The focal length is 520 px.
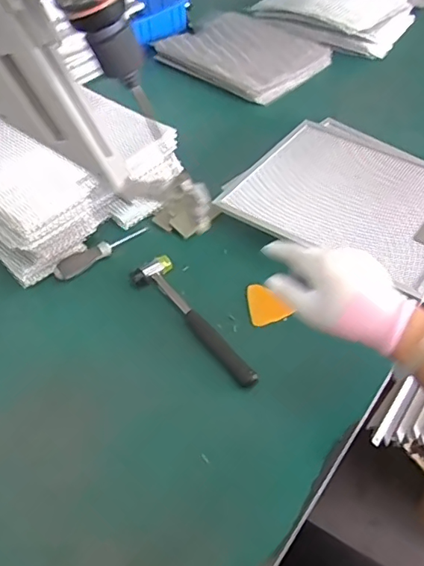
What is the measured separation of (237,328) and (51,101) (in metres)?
0.446

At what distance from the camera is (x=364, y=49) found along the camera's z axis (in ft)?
3.840

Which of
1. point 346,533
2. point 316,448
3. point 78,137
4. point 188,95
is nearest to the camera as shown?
point 78,137

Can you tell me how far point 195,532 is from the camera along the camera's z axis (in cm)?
69.7

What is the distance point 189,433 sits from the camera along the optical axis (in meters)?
0.720

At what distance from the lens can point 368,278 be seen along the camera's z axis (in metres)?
0.499

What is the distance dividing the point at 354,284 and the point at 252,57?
82.3 centimetres

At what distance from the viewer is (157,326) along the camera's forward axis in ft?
2.404

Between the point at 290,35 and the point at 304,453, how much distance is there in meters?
0.953

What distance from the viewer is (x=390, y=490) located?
3.831 feet

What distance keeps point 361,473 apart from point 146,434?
0.671 meters

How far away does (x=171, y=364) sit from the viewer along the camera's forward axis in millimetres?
727

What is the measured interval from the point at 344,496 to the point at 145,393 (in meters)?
0.695

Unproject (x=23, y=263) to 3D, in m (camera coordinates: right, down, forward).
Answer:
(-0.273, -0.031, 0.778)

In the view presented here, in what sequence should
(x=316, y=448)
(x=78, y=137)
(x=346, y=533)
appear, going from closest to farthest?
(x=78, y=137), (x=316, y=448), (x=346, y=533)

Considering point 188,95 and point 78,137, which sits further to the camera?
point 188,95

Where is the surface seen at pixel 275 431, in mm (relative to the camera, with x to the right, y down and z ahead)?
(84, 195, 704)

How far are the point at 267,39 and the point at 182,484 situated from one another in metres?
0.973

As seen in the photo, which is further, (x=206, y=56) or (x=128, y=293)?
(x=206, y=56)

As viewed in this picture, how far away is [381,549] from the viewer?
1.160m

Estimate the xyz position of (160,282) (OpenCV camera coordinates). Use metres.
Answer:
(-0.073, -0.002, 0.752)

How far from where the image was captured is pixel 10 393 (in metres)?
0.702

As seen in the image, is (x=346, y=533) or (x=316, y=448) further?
(x=346, y=533)
